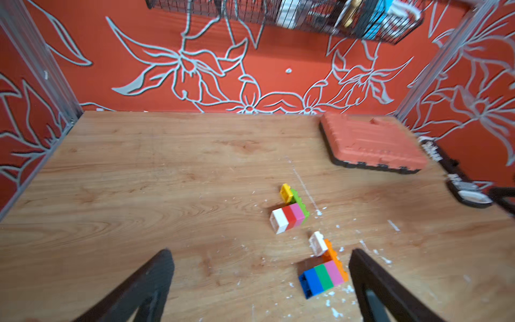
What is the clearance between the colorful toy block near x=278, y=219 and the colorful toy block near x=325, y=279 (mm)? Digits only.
73
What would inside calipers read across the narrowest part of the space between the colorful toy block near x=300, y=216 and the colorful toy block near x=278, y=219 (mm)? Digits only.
19
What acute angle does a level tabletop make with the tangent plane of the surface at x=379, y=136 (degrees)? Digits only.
2
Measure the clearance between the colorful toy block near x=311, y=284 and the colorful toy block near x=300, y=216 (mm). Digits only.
76
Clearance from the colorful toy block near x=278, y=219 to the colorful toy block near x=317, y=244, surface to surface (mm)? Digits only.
47
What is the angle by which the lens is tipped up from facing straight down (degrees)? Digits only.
45
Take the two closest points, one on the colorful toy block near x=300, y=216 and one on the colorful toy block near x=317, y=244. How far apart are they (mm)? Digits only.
26
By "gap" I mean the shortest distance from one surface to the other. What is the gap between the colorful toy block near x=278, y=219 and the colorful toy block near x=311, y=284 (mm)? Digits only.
71
